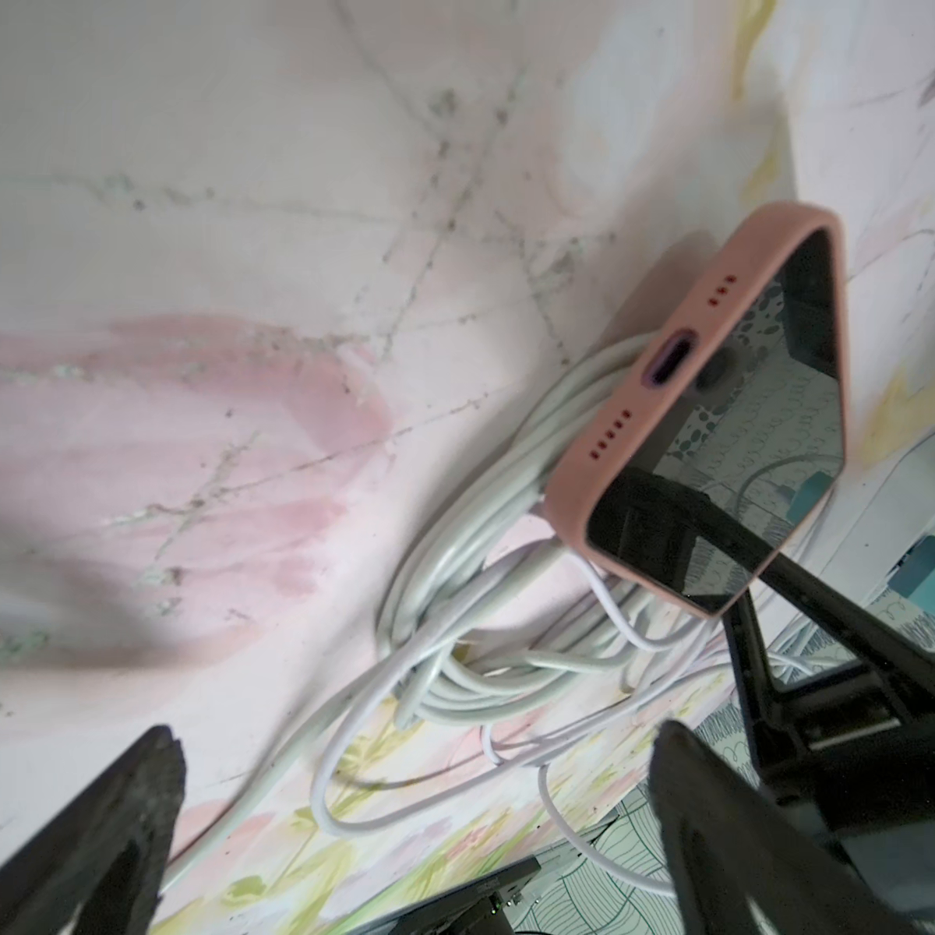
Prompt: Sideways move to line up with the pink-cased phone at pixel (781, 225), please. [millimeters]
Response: Lining my fingers up with the pink-cased phone at pixel (781, 225) takes a sideways move of 65 millimeters to the right.

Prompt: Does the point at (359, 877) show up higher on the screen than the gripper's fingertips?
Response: No.

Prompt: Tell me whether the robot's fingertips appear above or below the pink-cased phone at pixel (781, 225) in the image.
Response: In the image, the robot's fingertips are below the pink-cased phone at pixel (781, 225).

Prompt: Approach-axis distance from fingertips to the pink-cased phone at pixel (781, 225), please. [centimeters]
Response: The approach depth from the fingertips to the pink-cased phone at pixel (781, 225) is about 3.8 centimeters.

